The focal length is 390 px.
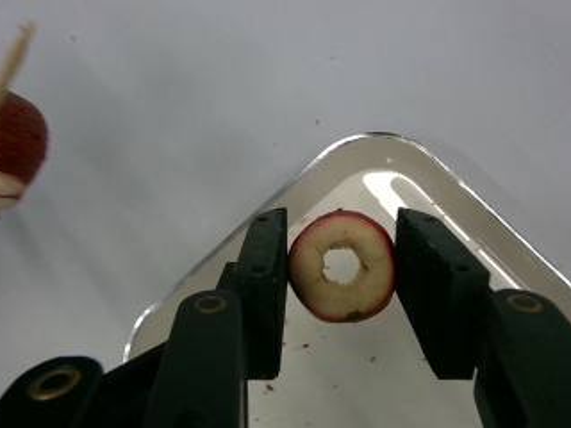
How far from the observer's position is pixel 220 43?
0.193m

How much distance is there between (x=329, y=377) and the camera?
0.145 metres

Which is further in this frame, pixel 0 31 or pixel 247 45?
pixel 0 31

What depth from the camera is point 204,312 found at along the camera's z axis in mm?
67

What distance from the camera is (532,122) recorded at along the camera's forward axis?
0.475 feet

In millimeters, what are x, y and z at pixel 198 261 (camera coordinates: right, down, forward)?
(-37, 21, 172)

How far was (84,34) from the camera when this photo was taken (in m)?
0.219

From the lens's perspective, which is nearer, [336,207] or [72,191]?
[336,207]

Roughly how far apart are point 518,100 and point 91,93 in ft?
0.668

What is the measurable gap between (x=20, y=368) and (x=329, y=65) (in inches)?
7.86

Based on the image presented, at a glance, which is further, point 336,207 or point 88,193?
point 88,193

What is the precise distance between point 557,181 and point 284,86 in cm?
11.9

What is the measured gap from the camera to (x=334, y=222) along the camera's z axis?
3.37 inches

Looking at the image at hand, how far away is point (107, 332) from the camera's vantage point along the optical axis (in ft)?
0.584

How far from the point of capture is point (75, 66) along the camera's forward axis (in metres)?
0.216

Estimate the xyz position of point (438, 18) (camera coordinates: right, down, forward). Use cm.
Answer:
(6.6, -8.5, 16.4)

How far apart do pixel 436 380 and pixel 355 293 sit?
0.254 feet
